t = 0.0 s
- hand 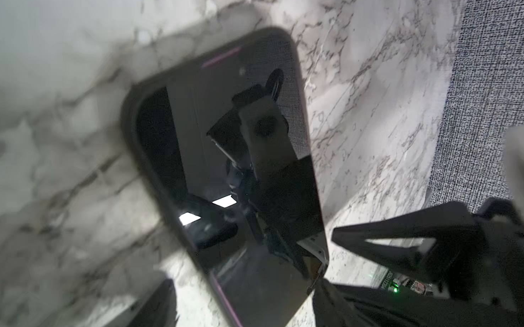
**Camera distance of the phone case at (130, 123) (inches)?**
around 2.6 inches

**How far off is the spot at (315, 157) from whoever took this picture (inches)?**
around 6.3 inches

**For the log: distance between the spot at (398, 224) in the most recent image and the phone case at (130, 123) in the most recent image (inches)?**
around 6.4 inches

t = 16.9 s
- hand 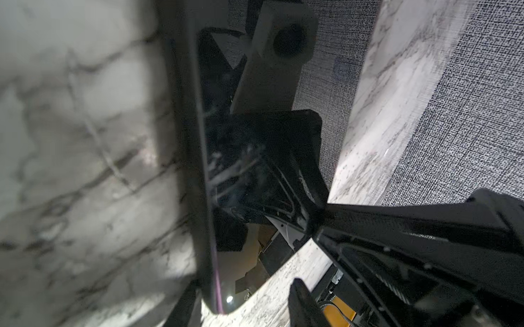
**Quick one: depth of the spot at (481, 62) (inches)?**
around 19.0 inches

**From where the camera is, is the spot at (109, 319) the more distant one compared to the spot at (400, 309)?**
no

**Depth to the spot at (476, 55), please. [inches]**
around 19.0 inches

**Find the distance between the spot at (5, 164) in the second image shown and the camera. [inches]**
around 1.3 inches

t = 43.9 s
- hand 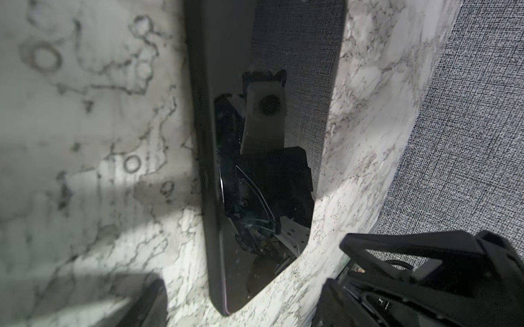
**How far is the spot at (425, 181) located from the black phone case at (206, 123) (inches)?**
around 27.8 inches

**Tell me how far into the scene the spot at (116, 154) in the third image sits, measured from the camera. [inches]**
around 2.5 inches

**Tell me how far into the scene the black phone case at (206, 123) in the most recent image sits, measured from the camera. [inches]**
around 3.1 inches

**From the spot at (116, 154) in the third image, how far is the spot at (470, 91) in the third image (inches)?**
around 28.5 inches

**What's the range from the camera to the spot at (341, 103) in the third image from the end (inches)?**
around 6.7 inches

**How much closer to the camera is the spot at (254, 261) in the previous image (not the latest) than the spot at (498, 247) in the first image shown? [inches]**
1.4 inches

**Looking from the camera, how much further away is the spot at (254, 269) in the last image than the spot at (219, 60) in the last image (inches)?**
around 2.3 inches

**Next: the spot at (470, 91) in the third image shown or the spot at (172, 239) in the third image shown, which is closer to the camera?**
the spot at (172, 239) in the third image shown

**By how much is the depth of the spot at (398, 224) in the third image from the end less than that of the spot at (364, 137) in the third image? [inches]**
3.9 inches

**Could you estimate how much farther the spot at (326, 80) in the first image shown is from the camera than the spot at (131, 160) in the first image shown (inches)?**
around 3.0 inches

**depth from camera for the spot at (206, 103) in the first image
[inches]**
around 3.2 inches

